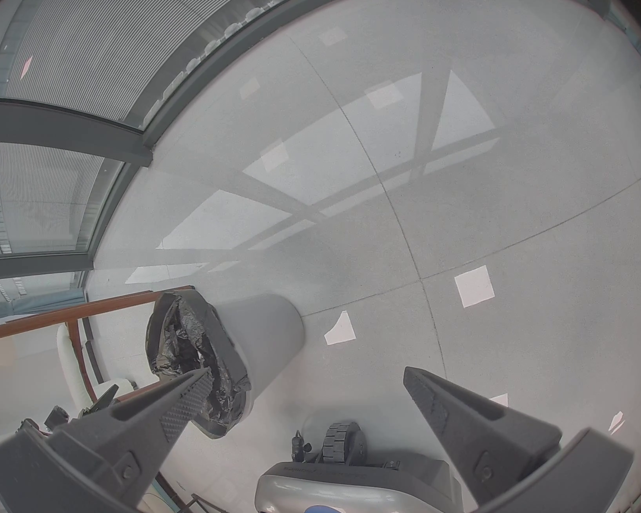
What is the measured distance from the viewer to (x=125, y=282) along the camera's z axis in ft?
2.913

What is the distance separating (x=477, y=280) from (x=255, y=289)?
52.4 cm

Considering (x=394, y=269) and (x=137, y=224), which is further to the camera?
(x=137, y=224)

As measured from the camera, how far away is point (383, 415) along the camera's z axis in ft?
1.320

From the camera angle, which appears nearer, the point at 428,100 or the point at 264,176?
the point at 428,100

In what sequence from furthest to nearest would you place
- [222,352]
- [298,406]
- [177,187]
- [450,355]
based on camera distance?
[177,187] → [298,406] → [450,355] → [222,352]

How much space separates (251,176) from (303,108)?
0.229 meters

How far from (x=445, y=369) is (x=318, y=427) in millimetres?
387

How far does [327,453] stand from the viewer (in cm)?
32.7

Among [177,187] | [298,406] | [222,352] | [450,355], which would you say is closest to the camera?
[222,352]

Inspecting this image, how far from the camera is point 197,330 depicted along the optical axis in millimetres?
258

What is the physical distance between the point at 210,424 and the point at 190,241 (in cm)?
57.0

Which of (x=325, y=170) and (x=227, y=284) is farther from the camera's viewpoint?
(x=227, y=284)

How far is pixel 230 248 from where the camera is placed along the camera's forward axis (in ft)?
1.806

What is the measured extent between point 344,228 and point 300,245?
0.360 ft

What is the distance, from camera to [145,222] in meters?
0.755

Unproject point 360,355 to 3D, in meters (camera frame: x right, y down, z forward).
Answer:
(0.092, 0.222, 0.425)

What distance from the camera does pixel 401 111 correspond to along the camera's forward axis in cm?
38.1

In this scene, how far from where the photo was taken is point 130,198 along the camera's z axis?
834 millimetres

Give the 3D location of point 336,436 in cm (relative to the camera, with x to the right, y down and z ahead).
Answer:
(4.5, 40.8, 36.0)

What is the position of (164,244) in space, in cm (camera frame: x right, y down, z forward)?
(-63.2, -5.9, 68.8)

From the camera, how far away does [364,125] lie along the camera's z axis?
1.348 feet

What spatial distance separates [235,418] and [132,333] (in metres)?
1.184
